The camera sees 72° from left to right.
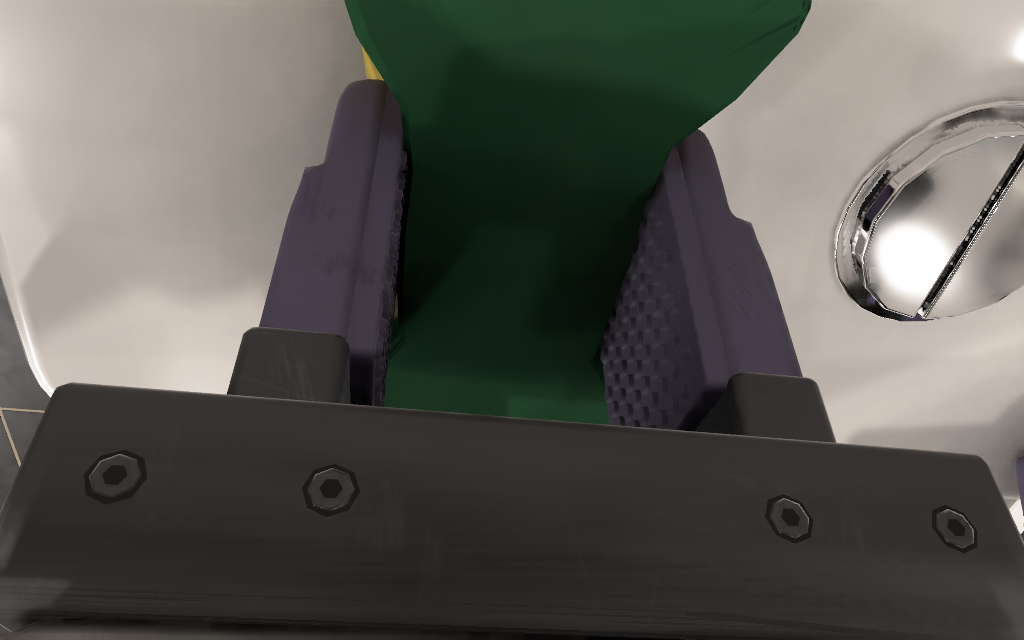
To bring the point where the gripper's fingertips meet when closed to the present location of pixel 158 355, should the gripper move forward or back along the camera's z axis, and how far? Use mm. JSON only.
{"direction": "forward", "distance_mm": 36}

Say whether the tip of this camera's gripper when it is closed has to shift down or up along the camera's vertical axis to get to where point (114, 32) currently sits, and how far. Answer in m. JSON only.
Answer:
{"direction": "up", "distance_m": 0.026}

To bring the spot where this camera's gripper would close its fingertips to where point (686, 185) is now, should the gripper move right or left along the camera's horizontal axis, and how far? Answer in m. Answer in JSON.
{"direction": "right", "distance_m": 0.026}

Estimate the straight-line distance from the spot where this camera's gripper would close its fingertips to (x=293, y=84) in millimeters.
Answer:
44

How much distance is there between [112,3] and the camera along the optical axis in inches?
4.70

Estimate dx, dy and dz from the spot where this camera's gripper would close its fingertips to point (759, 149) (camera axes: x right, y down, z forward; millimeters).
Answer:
(49, -10, 13)

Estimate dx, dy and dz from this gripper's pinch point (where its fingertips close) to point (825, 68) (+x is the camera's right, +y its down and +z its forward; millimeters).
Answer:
(59, -23, 4)

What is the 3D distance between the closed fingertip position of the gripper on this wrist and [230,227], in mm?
61

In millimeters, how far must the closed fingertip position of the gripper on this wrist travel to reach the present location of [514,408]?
41

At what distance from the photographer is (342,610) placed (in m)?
0.056

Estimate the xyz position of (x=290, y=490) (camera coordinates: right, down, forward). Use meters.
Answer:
(-0.019, 0.015, 0.062)

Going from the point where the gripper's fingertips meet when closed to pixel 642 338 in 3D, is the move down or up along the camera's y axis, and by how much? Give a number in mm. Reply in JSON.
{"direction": "down", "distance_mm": 27}

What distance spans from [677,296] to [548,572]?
4.8 centimetres

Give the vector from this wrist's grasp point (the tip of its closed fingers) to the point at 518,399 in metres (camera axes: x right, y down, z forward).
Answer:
(0.001, 0.039, 0.004)

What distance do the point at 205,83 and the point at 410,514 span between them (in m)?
0.101

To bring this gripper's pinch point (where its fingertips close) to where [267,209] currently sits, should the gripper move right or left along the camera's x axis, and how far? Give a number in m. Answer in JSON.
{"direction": "left", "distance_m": 0.050}

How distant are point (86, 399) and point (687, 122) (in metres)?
0.082

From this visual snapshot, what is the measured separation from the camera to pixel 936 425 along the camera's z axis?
0.195m

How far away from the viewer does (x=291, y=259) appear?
0.085 meters

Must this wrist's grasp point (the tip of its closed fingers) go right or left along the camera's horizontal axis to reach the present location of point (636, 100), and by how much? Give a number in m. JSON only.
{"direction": "right", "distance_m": 0.017}
